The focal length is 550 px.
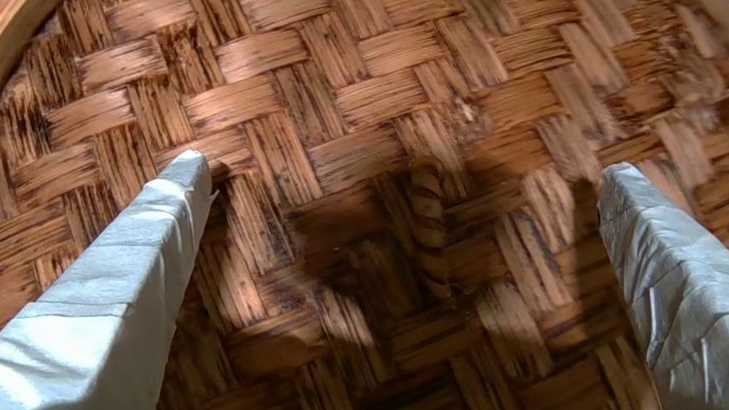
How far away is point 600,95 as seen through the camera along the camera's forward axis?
0.168m

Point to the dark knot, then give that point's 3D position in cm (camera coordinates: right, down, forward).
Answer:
[431, 219], at (1.8, 0.4, 14.9)

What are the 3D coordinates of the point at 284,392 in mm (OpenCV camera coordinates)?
(-20, 47, 136)

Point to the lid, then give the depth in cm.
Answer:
[361,39], 16.3 cm

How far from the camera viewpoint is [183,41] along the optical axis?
159 millimetres

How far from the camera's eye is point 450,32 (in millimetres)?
166

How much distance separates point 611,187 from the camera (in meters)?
0.140

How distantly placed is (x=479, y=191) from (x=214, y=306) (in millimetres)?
78

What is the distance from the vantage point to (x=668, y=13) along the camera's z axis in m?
0.183

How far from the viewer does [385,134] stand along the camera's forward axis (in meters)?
0.154

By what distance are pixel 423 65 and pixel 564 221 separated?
2.40 inches

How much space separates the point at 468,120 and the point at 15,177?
0.127 meters

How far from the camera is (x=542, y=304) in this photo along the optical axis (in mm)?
149

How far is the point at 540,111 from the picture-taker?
16.2 cm

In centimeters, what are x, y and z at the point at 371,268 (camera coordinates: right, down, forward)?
(0.2, 1.7, 14.4)

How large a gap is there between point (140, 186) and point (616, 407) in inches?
5.57
